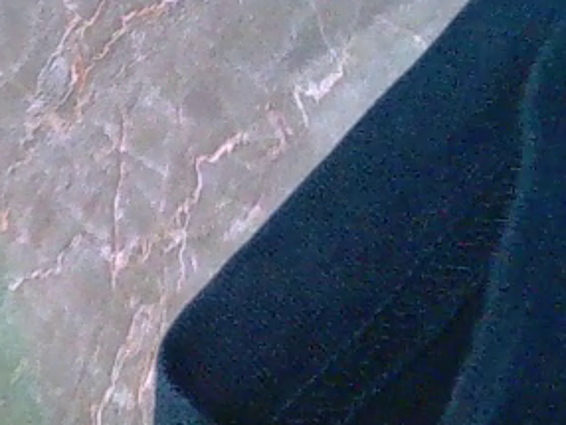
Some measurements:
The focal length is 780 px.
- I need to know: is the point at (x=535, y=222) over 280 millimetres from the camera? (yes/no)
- no
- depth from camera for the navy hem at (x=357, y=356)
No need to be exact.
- I'd estimate 136 millimetres.
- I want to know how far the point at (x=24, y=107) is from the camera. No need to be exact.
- Approximately 221 millimetres.
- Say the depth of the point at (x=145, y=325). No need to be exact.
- Looks like 217 millimetres.
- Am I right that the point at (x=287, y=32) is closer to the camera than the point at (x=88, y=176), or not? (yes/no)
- yes
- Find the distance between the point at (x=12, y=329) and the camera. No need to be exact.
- Depth: 259 millimetres.
